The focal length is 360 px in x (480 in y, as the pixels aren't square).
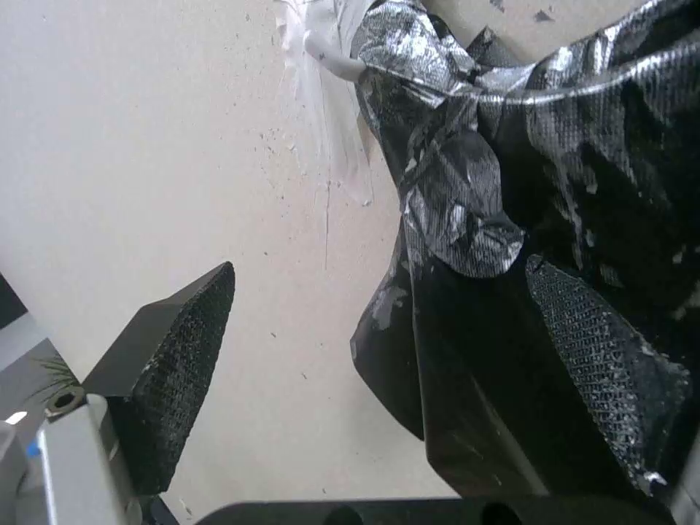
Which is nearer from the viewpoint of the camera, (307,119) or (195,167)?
(307,119)

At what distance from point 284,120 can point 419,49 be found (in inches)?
4.40

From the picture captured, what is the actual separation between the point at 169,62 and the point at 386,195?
18.5cm

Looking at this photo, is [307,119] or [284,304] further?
[284,304]

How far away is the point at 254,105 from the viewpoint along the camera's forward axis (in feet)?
0.748

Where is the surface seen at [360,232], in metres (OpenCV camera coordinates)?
(0.006, -0.015, 0.220)

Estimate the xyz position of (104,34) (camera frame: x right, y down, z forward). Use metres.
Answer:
(-0.207, -0.144, 0.294)

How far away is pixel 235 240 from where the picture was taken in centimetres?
30.7

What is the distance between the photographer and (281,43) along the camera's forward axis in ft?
0.644

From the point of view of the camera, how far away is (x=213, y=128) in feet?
0.861

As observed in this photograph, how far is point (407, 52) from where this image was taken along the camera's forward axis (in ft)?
0.435

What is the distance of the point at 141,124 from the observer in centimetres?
31.8

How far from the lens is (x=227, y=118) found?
0.249 m

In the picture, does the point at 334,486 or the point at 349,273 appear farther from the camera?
the point at 334,486

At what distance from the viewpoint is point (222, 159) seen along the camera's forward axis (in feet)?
0.890

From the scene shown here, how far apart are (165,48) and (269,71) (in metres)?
0.104

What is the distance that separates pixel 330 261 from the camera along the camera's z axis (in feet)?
0.811

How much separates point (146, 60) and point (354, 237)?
0.656ft

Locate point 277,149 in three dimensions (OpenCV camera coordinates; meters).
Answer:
(-0.049, -0.056, 0.233)

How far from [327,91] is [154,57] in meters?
0.165
